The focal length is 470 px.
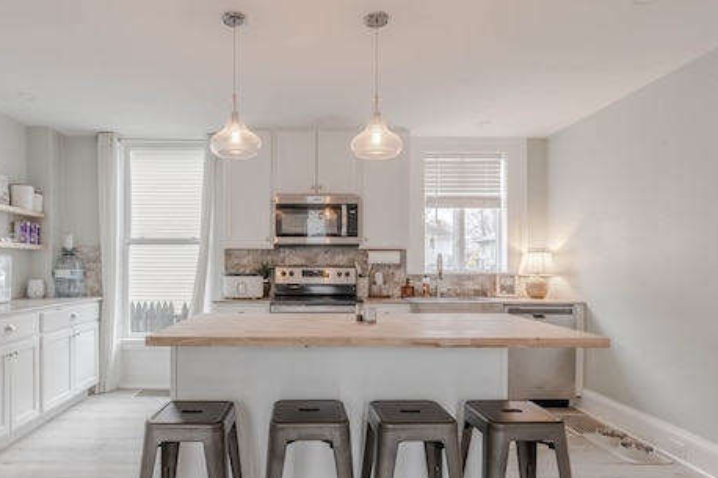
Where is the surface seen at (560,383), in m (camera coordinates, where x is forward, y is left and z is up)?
(4.03, -1.64, -1.20)

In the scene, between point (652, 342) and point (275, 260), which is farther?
point (275, 260)

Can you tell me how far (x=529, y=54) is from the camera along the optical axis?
296cm

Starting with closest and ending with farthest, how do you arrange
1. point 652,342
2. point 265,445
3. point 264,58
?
point 265,445 → point 264,58 → point 652,342

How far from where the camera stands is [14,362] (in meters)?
2.79

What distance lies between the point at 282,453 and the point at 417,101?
280 cm

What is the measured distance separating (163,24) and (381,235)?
2507mm

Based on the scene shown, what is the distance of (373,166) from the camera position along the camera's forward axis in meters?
4.30

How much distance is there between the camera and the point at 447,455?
1.69 meters

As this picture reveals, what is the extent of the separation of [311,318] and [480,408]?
0.87m

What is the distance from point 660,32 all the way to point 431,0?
1.31 m

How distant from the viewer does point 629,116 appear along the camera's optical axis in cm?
364

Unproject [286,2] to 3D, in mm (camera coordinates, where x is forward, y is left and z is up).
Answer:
(2270, 354, 1106)

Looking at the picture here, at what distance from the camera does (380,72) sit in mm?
3108

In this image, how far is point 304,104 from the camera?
365 cm

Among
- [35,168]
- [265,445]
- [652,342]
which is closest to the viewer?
[265,445]

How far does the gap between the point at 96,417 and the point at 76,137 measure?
103 inches

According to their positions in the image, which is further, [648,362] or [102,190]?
[102,190]

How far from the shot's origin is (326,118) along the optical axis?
400 cm

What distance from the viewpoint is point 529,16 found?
2525mm

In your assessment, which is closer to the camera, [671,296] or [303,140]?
[671,296]

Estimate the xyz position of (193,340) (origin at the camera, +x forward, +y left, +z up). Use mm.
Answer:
(1699, 627, -385)

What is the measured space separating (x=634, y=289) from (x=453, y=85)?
190cm
